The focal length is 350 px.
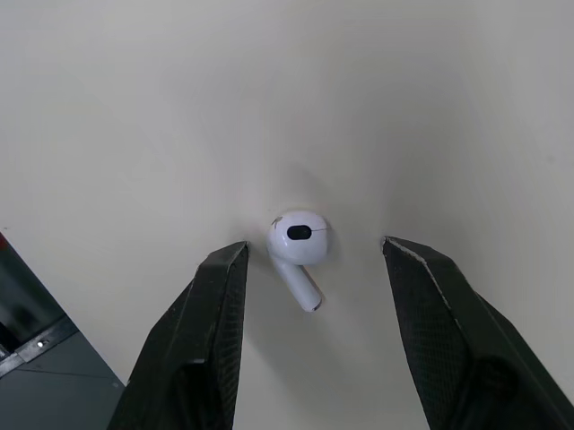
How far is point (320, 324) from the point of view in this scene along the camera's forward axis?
0.109 metres

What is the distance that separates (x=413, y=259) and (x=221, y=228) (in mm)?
53

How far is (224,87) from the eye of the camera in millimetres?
92

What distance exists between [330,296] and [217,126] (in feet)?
0.196

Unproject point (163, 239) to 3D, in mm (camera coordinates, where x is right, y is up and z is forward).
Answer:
(-36, -7, 102)

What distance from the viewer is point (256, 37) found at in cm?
8.9

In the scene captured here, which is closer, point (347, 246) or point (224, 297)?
point (224, 297)

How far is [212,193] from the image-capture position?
0.099m

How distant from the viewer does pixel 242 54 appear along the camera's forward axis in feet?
0.296

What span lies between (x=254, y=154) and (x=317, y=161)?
0.058ft

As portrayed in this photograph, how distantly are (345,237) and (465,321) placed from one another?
0.045 meters

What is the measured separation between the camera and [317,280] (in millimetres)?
105

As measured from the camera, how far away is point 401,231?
0.334ft

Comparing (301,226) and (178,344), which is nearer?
(178,344)

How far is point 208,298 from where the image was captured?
0.069 m

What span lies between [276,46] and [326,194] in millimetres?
41

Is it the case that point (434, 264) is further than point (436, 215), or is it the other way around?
point (436, 215)

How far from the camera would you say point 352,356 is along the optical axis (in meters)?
0.109

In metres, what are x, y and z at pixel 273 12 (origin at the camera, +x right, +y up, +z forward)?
(-0.004, 0.051, 0.087)

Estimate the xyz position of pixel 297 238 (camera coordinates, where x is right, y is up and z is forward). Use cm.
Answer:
(0.3, -0.7, 9.7)
